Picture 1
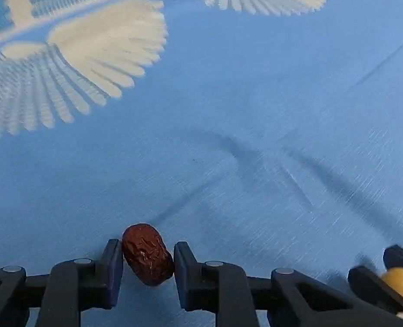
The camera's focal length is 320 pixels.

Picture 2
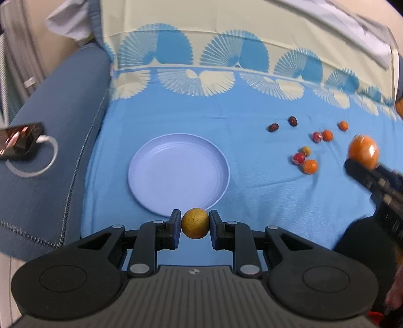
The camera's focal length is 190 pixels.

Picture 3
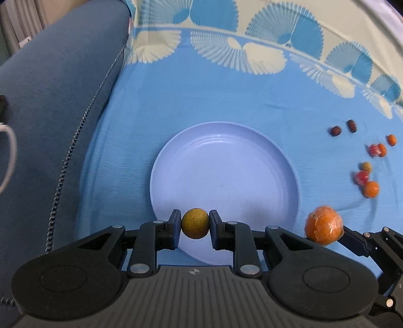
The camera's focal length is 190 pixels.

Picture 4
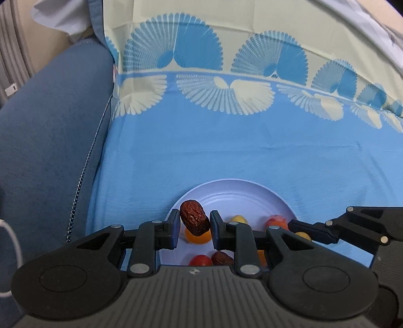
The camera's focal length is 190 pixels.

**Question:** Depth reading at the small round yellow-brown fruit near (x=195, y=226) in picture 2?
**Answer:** 12.5 cm.

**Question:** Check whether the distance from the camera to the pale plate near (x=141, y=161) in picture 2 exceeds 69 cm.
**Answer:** No.

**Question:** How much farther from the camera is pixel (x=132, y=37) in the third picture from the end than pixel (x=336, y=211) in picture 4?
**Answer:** 22.0 cm.

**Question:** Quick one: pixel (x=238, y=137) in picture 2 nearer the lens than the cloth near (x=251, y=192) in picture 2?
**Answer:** No.

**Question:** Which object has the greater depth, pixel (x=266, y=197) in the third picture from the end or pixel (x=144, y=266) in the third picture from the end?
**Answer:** Pixel (x=266, y=197) in the third picture from the end.

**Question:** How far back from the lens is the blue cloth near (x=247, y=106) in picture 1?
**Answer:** 25.0 cm.

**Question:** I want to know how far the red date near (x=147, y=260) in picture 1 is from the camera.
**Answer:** 13.6 cm.

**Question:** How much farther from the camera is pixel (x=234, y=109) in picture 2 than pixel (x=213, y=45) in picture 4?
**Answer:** 10.6 cm.

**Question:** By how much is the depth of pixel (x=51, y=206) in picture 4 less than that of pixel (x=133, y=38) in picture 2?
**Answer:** 32.8 cm.

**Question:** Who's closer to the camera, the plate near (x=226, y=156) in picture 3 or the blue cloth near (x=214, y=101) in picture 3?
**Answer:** The plate.

